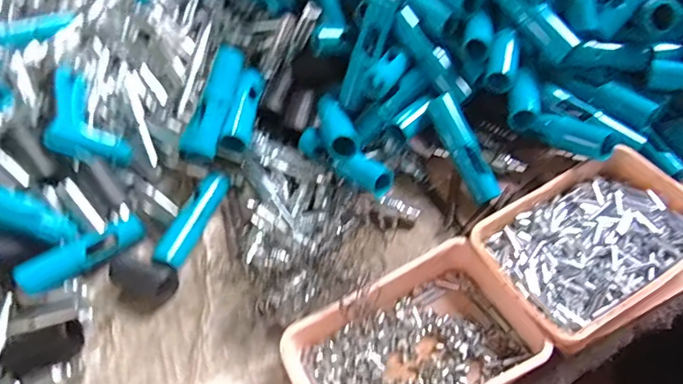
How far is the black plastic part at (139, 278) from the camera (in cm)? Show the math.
Edges: (108, 264), (178, 288)
Real span ≈ 7.5 cm
Span in the image = √((178 - 108)² + (288 - 264)²) = 74 px
Focal length ≈ 500 px
Distance = focal length × real span / span in the image = 500 × 7.5 / 74 = 50.7 cm
